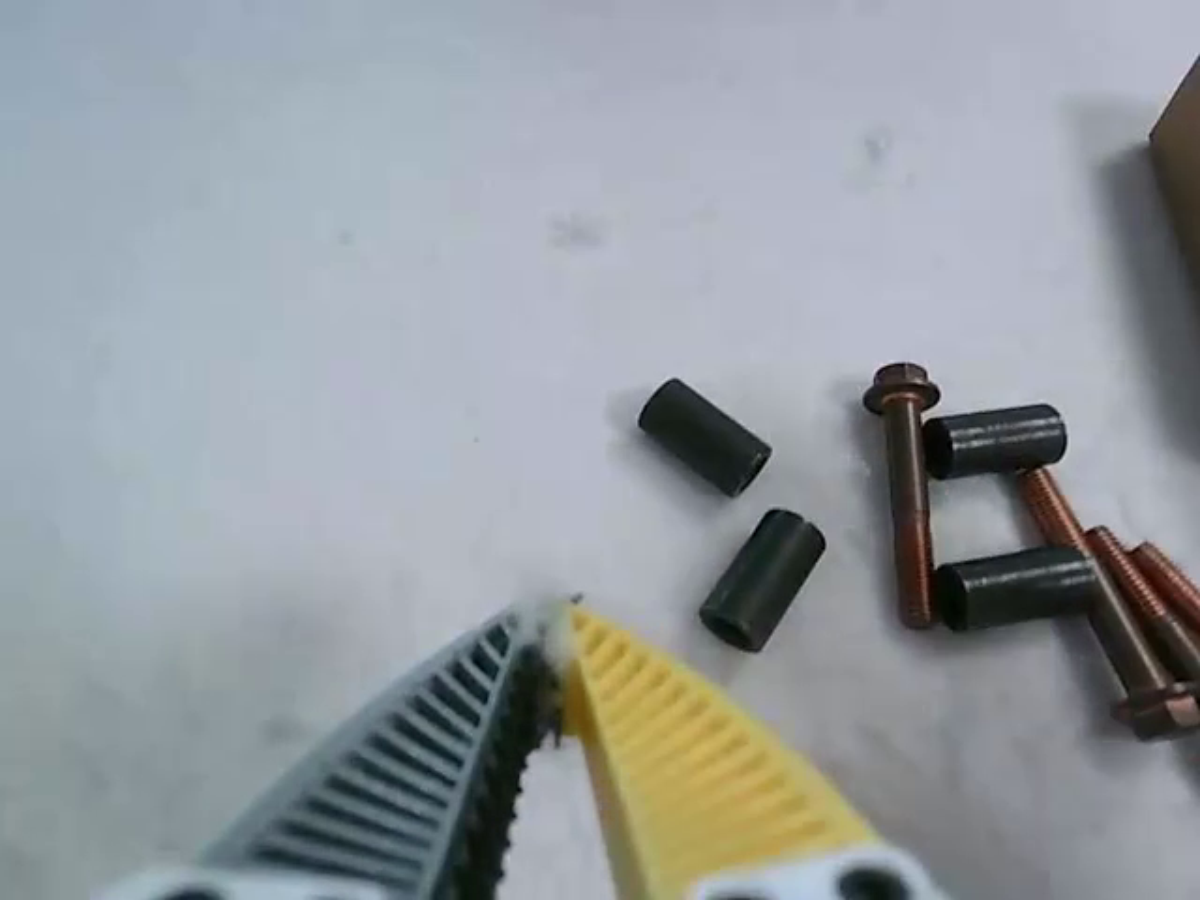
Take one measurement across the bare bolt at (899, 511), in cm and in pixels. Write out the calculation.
Physical span ≈ 6.9 cm
Edge pixels: (898, 611), (902, 364)
Apparent span = √((902 - 898)² + (611 - 364)²) = 247 px
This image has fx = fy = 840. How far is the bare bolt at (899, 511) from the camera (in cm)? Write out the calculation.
Distance = focal length × physical span / apparent span = 840 × 6.9 / 247 = 23.5 cm
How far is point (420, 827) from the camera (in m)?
0.085
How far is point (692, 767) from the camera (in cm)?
9.6
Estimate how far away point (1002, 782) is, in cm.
19.9
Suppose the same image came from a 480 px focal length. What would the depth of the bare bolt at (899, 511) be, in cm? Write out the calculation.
Distance = focal length × physical span / apparent span = 480 × 6.9 / 247 = 13.4 cm
